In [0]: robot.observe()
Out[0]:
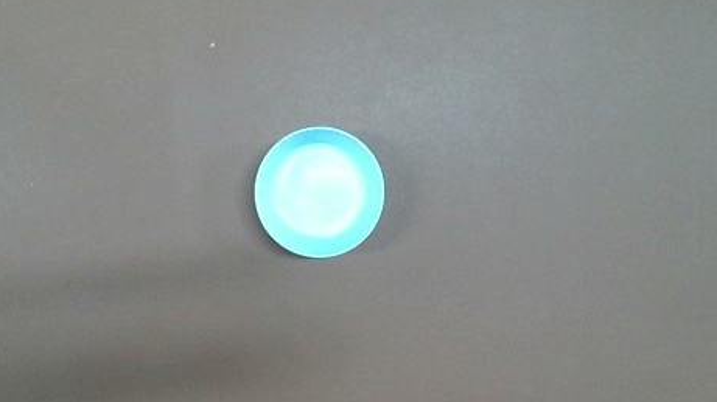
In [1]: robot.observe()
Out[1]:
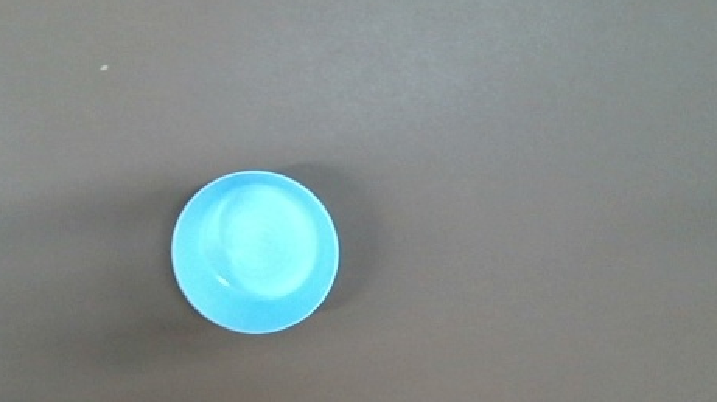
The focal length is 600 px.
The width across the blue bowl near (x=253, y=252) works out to 12.4cm.
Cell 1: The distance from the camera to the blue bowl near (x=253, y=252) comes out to 47.7cm.
